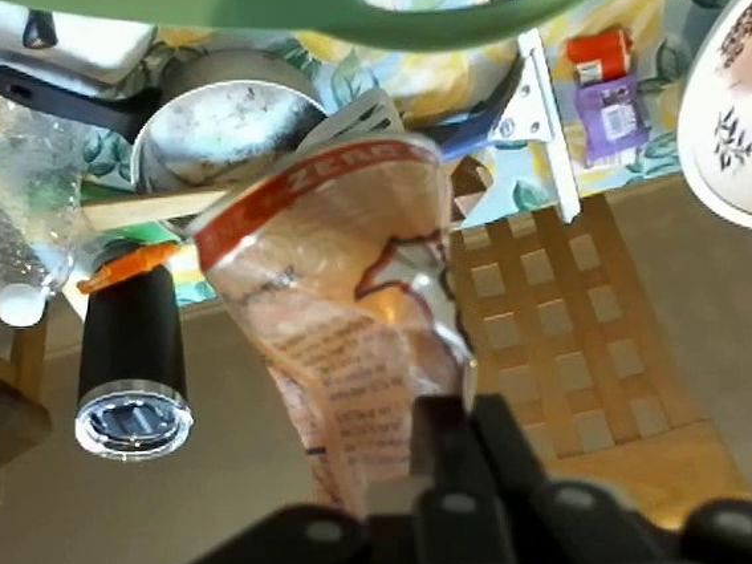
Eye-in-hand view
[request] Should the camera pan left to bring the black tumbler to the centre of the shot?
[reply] yes
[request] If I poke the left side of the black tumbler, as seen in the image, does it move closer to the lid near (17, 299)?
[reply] no
